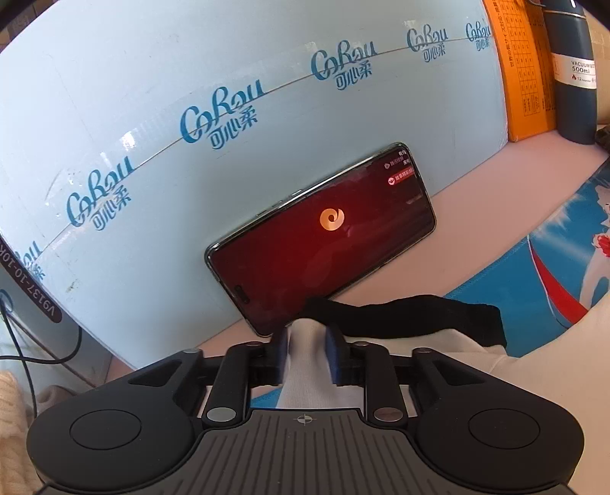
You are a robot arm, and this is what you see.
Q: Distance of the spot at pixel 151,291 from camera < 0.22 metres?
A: yes
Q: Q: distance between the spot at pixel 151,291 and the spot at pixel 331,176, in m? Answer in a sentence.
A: The straight-line distance between the spot at pixel 151,291 and the spot at pixel 331,176 is 0.143 metres.
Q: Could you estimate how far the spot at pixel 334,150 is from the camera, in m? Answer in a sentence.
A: From the viewpoint of this photo, the spot at pixel 334,150 is 0.178 metres away.
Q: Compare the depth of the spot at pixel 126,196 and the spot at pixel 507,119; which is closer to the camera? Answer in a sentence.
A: From the camera's viewpoint, the closer of the spot at pixel 126,196 and the spot at pixel 507,119 is the spot at pixel 126,196.
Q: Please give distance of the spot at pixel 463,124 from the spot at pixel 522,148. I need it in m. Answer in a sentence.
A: As the crow flies, the spot at pixel 463,124 to the spot at pixel 522,148 is 0.118 metres.
